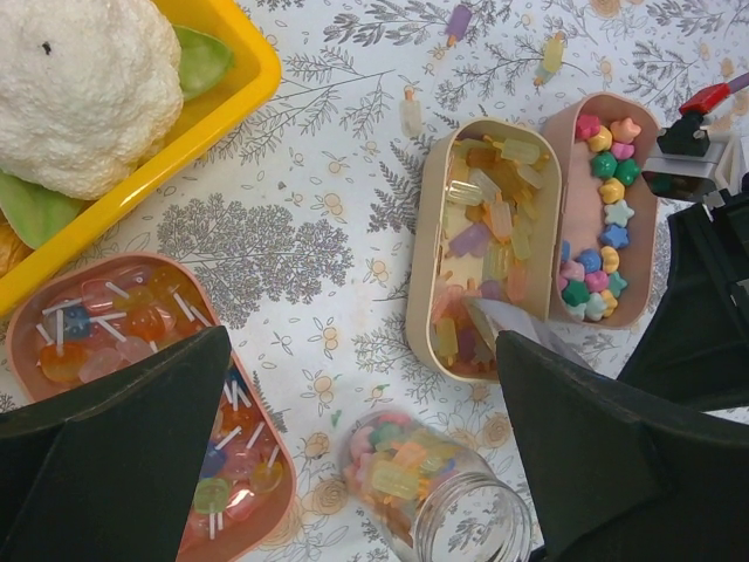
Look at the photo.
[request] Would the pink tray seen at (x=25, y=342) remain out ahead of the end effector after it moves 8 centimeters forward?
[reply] no
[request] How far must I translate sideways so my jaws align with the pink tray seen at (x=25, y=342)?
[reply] About 18.2 centimeters left.
